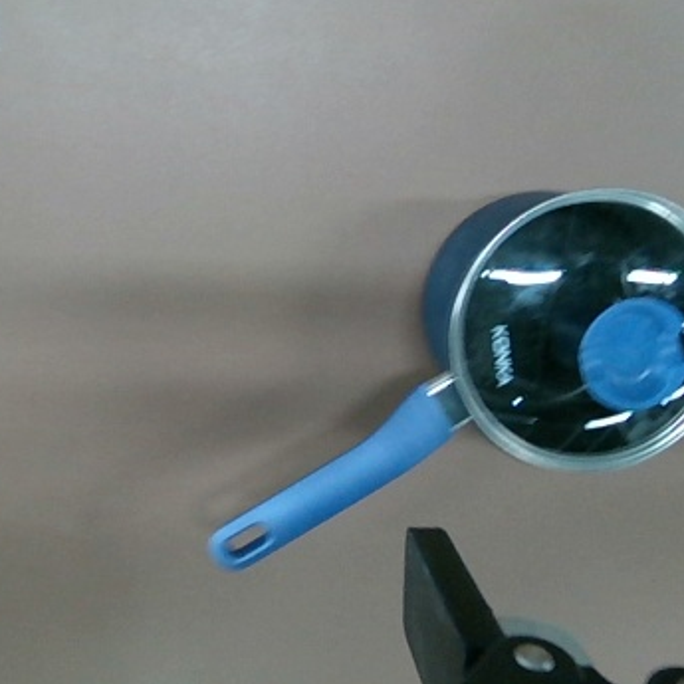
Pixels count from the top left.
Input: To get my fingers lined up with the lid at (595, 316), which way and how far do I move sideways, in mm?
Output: 220 millimetres right
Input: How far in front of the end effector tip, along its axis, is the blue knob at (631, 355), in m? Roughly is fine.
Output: roughly 0.25 metres
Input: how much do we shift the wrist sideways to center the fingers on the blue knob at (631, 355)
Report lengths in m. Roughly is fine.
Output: 0.23 metres right
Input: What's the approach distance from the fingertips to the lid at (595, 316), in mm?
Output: roughly 278 millimetres
